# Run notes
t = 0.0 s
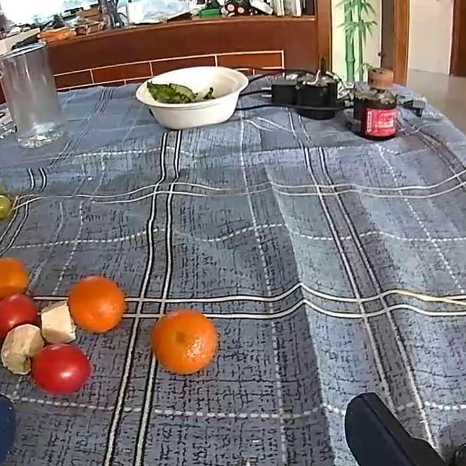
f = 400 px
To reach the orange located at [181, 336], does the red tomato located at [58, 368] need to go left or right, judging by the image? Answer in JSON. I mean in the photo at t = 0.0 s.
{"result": "right"}

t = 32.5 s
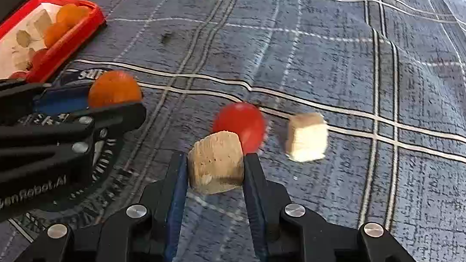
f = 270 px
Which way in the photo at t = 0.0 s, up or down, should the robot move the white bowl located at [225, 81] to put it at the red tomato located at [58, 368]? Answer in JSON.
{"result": "down"}

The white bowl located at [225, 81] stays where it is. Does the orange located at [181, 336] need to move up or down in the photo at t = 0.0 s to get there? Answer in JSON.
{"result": "up"}

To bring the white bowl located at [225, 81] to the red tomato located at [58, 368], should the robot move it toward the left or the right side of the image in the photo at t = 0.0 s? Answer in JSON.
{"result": "left"}

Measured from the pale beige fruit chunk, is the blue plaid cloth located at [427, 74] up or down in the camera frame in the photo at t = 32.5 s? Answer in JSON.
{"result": "up"}

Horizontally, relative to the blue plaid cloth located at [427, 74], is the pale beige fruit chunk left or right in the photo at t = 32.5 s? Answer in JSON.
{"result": "left"}

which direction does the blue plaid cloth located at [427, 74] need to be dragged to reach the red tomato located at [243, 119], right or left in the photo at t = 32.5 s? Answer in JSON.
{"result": "left"}

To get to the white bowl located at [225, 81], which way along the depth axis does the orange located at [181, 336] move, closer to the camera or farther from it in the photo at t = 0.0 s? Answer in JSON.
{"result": "farther"}

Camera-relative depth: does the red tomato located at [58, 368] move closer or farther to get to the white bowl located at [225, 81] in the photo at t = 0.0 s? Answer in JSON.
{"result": "farther"}

